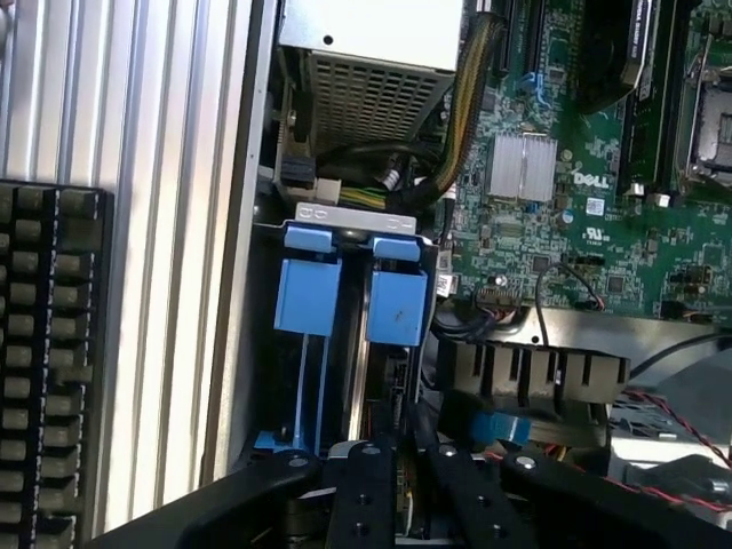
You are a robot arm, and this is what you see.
| the disk at <397, 307> depth value | 168 millimeters |
| farther target (the point at <294, 426>, the point at <245, 297>) | the point at <294, 426> |
| which nearer the point at <295, 492> vs the point at <98, 460> | the point at <295, 492> |
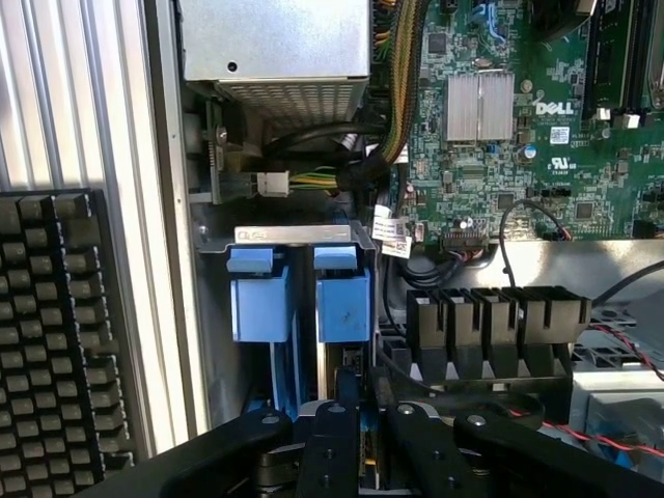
| the disk at <342, 312> depth value | 164 millimeters |
| farther target (the point at <479, 127>, the point at <119, 284>) | the point at <119, 284> |
| which nearer the point at <472, 435> vs the point at <277, 283> | the point at <472, 435> |
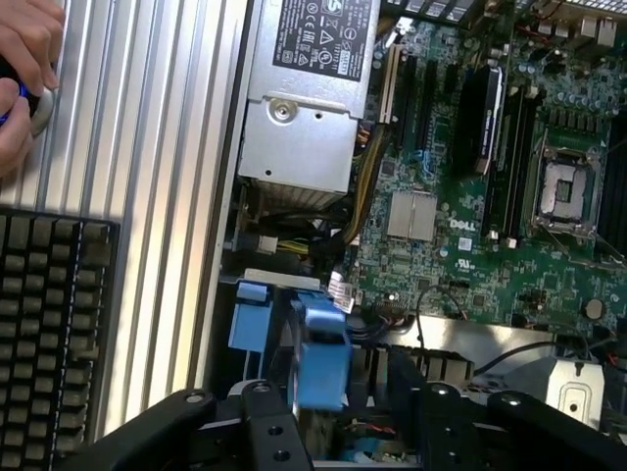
| the point at <127, 17> depth value | 372 millimeters |
| farther target (the point at <360, 80>, the point at <72, 295>) | the point at <72, 295> |
| which nearer the point at <296, 18> vs the point at <99, 280> | the point at <296, 18> |
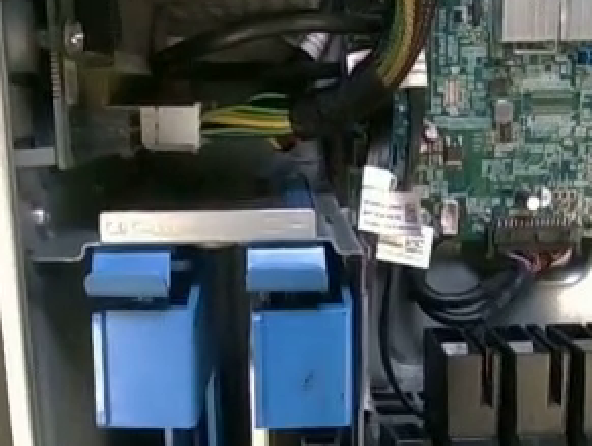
| the point at <110, 231> depth value | 166 millimeters |
| farther target (the point at <507, 145>, the disk at <318, 371>) | the point at <507, 145> |
| which nearer the point at <226, 444> vs the point at <436, 149> | the point at <226, 444> |
